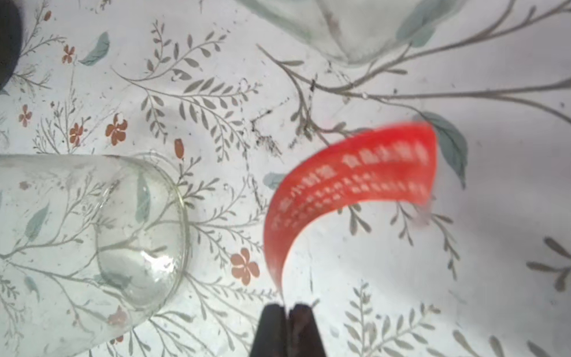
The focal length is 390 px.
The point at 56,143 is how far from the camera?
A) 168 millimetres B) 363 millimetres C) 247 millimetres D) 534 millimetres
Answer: C) 247 millimetres
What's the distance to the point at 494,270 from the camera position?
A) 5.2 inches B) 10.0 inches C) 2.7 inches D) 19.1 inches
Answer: A) 5.2 inches
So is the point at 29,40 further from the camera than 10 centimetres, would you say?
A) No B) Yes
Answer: B) Yes
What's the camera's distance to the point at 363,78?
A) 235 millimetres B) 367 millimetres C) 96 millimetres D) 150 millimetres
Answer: D) 150 millimetres
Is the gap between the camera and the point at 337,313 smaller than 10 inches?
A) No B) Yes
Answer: B) Yes
